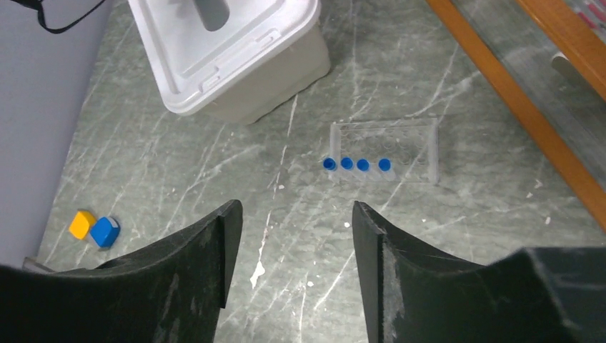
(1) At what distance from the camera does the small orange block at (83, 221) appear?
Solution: The camera is 57 cm from the small orange block at (83, 221).
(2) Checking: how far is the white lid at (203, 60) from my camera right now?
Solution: Estimated at 35 cm.
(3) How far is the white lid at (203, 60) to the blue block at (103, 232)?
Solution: Roughly 39 cm in a straight line.
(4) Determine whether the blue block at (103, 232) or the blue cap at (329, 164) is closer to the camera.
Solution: Looks like the blue cap.
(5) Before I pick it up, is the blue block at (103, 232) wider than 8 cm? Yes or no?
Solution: No.
